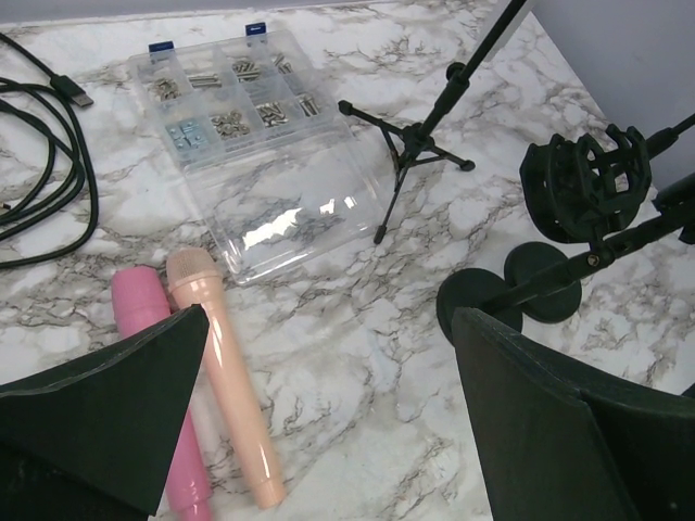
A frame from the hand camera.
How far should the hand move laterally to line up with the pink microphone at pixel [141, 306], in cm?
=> left: 16.9
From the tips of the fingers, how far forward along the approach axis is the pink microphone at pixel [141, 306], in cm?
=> 12.0
